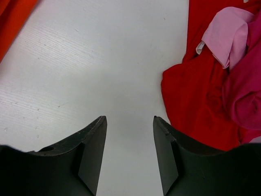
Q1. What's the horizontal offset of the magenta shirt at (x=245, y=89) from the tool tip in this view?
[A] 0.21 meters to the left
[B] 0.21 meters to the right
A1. B

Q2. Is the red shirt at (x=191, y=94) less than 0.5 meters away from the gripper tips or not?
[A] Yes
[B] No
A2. A

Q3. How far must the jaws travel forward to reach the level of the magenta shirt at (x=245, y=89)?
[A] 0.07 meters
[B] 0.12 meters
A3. B

